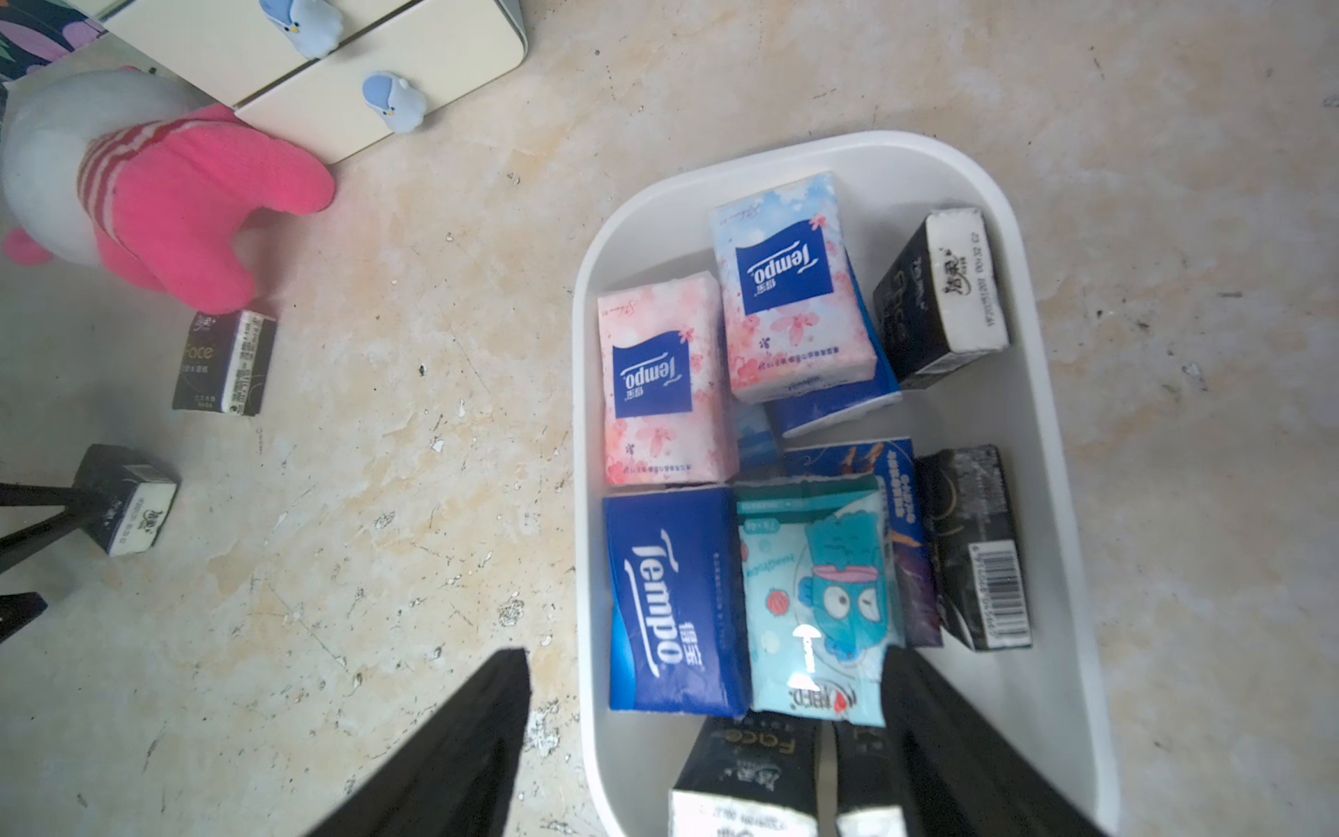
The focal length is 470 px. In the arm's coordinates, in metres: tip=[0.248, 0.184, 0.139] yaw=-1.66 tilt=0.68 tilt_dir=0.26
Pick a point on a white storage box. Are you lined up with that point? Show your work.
White storage box: at (904, 176)
Going straight down, the gripper lands at: (743, 601)
Gap right in the image: about 0.062 m
Gap up in the image: about 0.146 m
Image right, in the arm's axes = (cos(yaw), sin(yaw)) = (cos(-1.66), sin(-1.66)) = (-0.089, -0.996)
Image up, in the arm's axes = (-sin(yaw), cos(yaw)) = (0.996, -0.089)
Move = gap right * image right + gap up * image up = 0.062 * (-0.089, -0.996) + 0.146 * (0.996, -0.089) = (0.140, -0.075) m
Target = tip + move = (0.248, 0.184) + (0.140, -0.075) = (0.388, 0.109) m
Length of the move = sqrt(0.140^2 + (-0.075)^2) = 0.159 m
Lined up (within 0.02 m)? 0.159 >= 0.02, so no
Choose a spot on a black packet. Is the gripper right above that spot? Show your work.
Black packet: at (964, 492)
Going straight down, the gripper lands at: (743, 601)
Gap right in the image: about 0.075 m
Gap up in the image: about 0.035 m
Image right, in the arm's axes = (cos(yaw), sin(yaw)) = (cos(-1.66), sin(-1.66)) = (-0.089, -0.996)
Image up, in the arm's axes = (-sin(yaw), cos(yaw)) = (0.996, -0.089)
Move = gap right * image right + gap up * image up = 0.075 * (-0.089, -0.996) + 0.035 * (0.996, -0.089) = (0.028, -0.078) m
Target = tip + move = (0.248, 0.184) + (0.028, -0.078) = (0.276, 0.106) m
Length of the move = sqrt(0.028^2 + (-0.078)^2) = 0.083 m
Lined up (within 0.02 m)? 0.083 >= 0.02, so no
